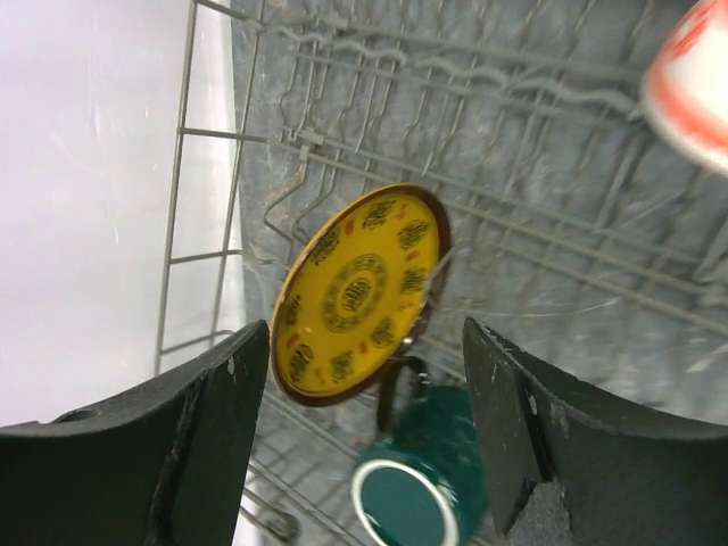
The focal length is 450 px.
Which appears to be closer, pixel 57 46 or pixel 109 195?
pixel 57 46

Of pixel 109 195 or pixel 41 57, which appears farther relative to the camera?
pixel 109 195

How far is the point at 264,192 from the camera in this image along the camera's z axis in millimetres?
408

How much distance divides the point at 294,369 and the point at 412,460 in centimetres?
8.6

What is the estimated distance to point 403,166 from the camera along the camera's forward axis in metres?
0.322

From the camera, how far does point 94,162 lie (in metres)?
0.343

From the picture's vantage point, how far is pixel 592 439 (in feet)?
0.210

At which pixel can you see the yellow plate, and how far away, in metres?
(360,290), 0.283 metres

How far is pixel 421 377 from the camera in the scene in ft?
1.040

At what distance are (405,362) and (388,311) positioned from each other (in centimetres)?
3.8

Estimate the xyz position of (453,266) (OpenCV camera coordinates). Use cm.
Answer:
(6.0, -0.6, 32.3)

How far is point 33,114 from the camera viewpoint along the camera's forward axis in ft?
1.007

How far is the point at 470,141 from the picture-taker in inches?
11.84

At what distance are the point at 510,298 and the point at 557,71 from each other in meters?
0.145

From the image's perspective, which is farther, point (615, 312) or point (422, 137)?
point (422, 137)

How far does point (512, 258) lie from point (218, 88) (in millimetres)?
311

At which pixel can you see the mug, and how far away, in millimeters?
[421, 502], 255 millimeters

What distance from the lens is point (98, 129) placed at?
0.343 meters

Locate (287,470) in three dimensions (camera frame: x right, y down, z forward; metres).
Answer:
(-0.086, 0.201, 0.456)
